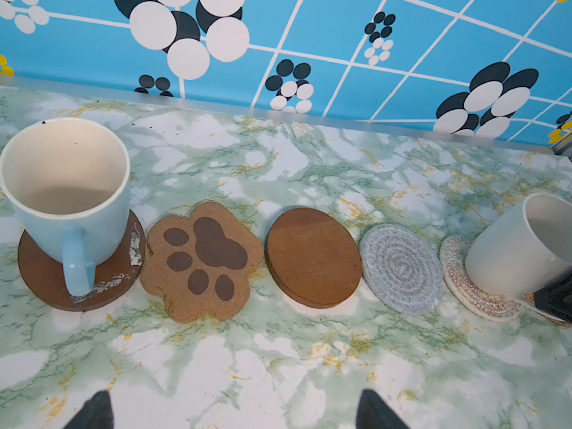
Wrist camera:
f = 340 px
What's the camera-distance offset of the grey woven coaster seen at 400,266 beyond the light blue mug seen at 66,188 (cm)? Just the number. 16.2
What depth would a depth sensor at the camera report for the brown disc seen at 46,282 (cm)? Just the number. 27.3
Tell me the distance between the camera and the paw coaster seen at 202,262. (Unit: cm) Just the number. 34.2
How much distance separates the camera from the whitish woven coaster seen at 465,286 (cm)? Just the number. 44.9
